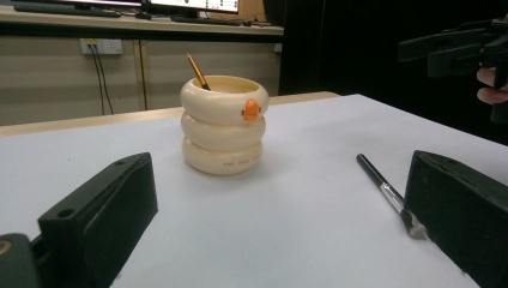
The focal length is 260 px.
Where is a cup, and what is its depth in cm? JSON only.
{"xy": [223, 118], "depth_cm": 26.8}
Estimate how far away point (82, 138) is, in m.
0.352
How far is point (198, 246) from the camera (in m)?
0.214
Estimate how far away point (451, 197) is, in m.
0.072
